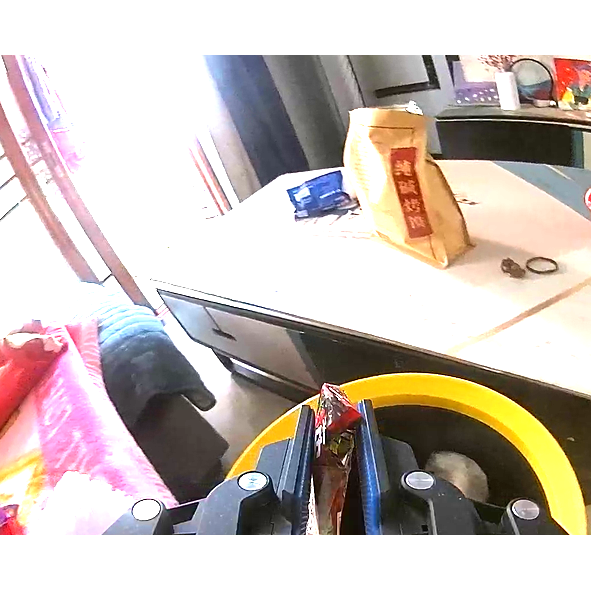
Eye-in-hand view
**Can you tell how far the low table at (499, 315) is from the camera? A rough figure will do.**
38 centimetres.

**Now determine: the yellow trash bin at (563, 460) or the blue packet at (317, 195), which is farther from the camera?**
The blue packet.

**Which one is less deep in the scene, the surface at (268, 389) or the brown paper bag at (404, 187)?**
The brown paper bag at (404, 187).

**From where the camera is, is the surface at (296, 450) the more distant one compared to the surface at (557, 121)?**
Nope.

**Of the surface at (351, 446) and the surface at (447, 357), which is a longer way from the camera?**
The surface at (447, 357).

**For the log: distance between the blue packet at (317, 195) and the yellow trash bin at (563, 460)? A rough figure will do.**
80 centimetres.

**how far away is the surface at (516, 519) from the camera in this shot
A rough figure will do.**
5 centimetres.

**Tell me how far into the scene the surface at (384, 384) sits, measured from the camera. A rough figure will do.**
27 centimetres.

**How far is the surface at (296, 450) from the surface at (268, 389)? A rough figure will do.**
98 centimetres.

